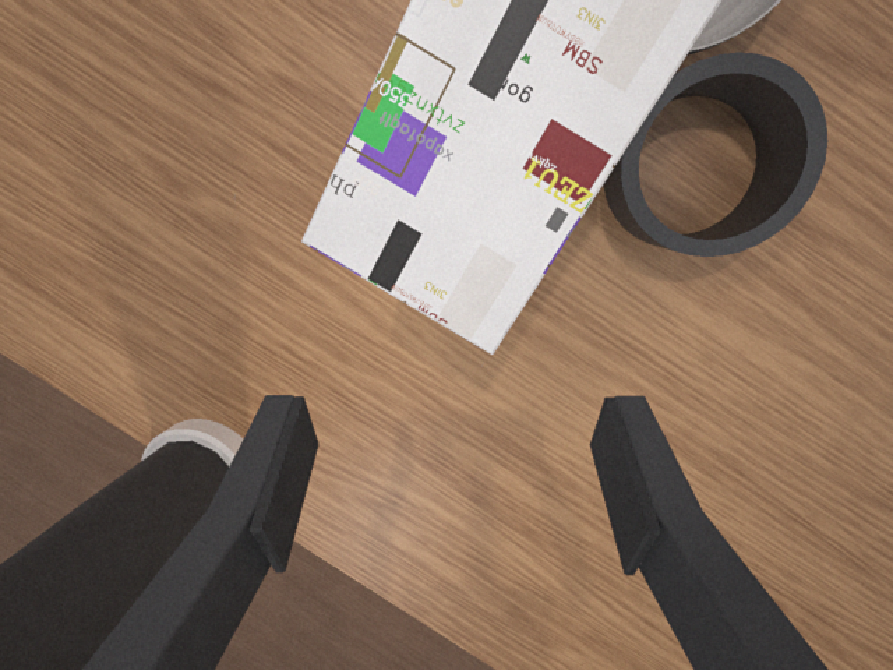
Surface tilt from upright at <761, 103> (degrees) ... 0
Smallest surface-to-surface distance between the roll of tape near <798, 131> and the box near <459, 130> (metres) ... 0.012
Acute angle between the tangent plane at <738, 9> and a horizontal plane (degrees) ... 47
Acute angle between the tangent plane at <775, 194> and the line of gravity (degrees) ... 0
